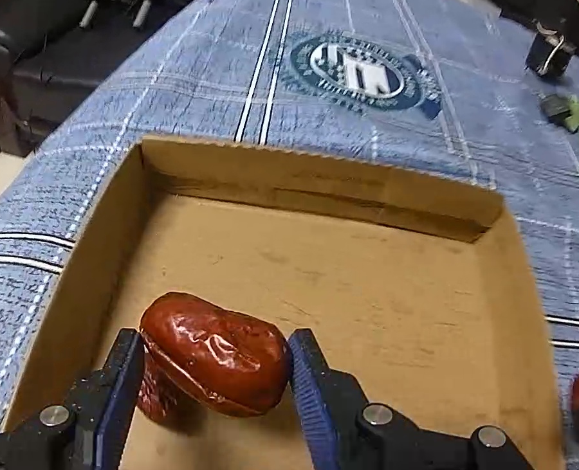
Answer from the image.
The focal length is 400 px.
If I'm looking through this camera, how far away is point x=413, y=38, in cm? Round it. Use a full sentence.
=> From the viewpoint of this photo, point x=413, y=38 is 39 cm away.
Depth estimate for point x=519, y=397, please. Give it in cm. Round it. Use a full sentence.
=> The distance between the lens and point x=519, y=397 is 15 cm.
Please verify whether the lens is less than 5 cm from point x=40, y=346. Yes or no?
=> no
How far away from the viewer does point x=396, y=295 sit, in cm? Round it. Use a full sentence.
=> Seen from the camera, point x=396, y=295 lies at a depth of 19 cm.
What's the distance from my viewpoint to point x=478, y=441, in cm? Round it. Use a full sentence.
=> From the lens, point x=478, y=441 is about 7 cm away.
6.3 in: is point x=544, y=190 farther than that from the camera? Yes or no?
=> yes
